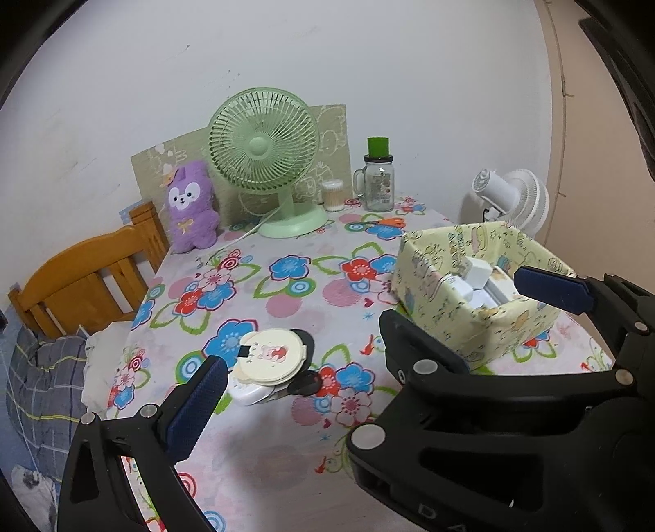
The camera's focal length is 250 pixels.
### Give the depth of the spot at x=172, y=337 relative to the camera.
32.6 cm

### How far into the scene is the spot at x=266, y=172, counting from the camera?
41.8 cm

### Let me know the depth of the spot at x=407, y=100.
56.8 cm

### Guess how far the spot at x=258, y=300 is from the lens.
37.9 cm

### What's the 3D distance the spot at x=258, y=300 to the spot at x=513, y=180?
88.4 cm

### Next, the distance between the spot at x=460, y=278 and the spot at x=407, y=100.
59.1 cm

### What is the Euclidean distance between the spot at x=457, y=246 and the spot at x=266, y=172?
34.6 cm

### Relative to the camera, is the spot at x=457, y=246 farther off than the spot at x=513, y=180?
no

